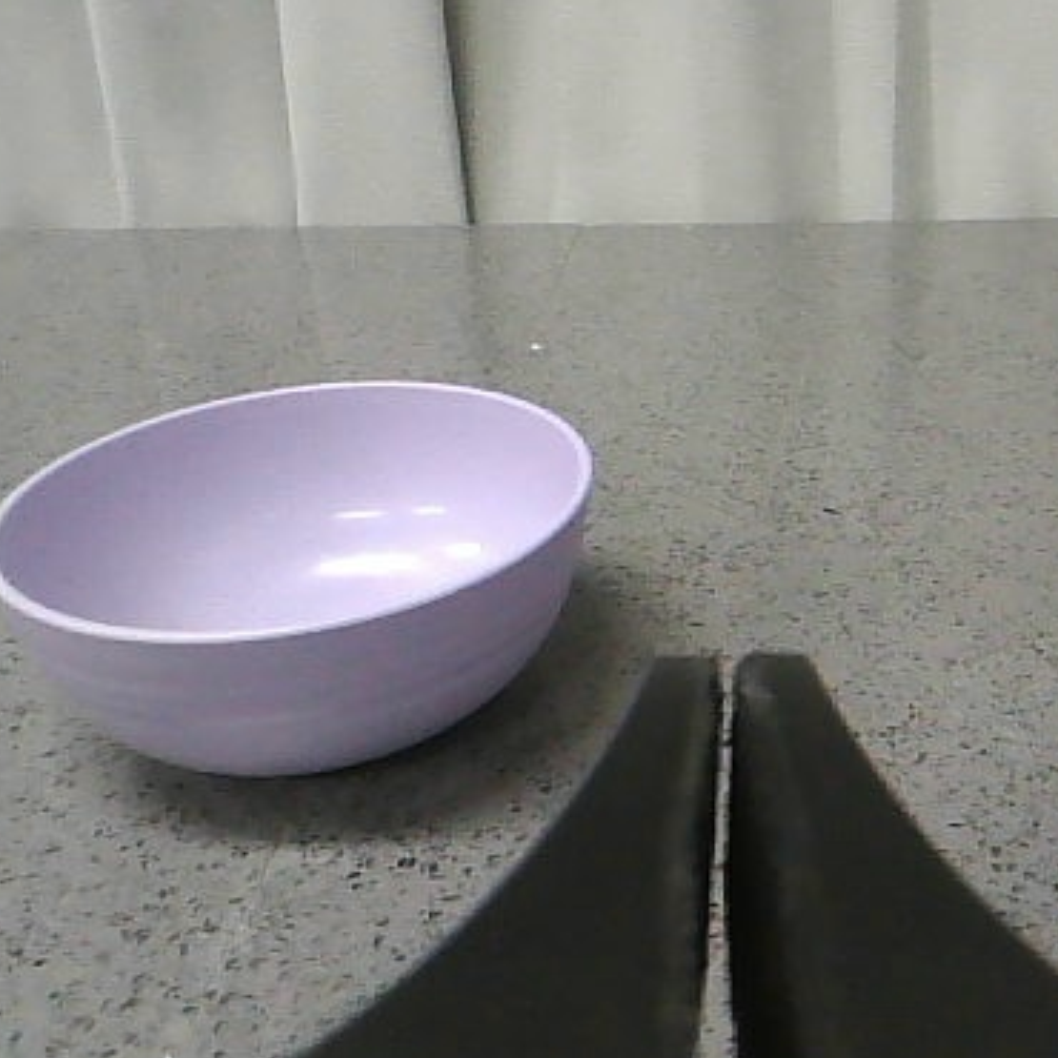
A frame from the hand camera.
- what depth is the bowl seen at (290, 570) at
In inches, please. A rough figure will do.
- 15 in.
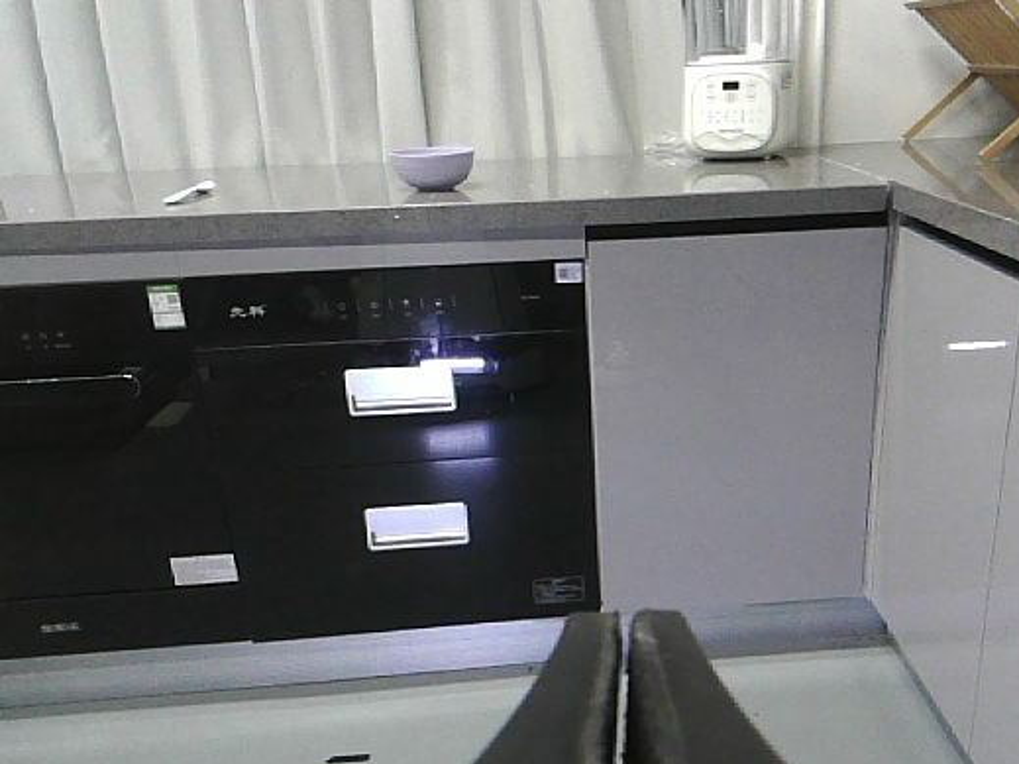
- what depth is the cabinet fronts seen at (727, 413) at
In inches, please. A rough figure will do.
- 62 in.
